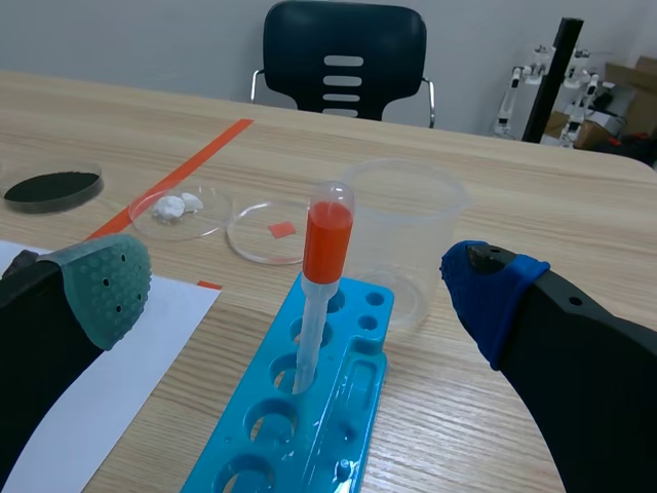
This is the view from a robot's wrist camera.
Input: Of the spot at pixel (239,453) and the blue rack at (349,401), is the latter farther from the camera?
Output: yes
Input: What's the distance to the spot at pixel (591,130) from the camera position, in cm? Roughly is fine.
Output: It's roughly 182cm from the lens.
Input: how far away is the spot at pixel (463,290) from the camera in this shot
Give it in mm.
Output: Close to 110mm.
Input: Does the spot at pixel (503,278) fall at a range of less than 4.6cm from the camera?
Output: no
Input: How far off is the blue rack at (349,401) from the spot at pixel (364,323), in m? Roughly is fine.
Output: ~0.06m
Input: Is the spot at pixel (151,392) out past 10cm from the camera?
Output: yes
